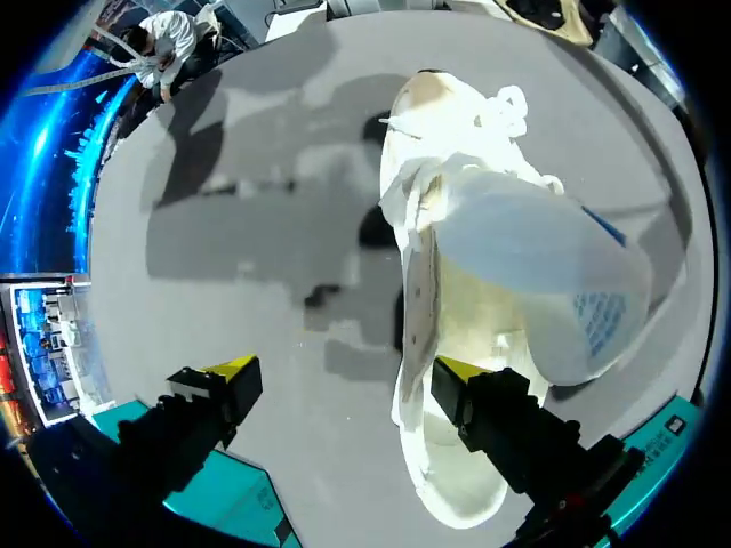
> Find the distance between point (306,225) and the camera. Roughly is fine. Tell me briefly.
It's 198 millimeters away.
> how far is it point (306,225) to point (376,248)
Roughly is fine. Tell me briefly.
62 millimeters
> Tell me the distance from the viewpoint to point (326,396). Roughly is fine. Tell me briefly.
It's about 199 millimeters away.
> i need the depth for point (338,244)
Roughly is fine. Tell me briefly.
Roughly 193 millimeters.
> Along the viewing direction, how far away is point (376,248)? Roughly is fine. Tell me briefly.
Looks like 186 millimeters.
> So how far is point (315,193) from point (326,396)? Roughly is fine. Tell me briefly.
It comes to 180 millimeters.
